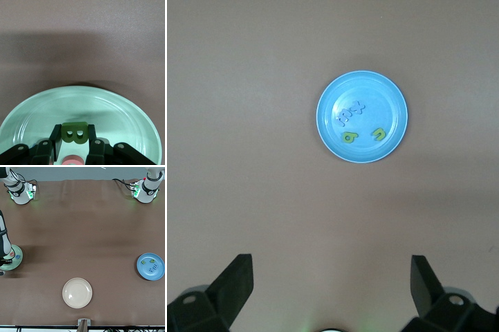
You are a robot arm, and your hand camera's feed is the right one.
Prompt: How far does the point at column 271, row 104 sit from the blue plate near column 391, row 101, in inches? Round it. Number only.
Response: 11

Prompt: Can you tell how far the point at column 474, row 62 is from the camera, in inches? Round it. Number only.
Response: 22

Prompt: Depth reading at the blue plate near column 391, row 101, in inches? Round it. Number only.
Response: 23

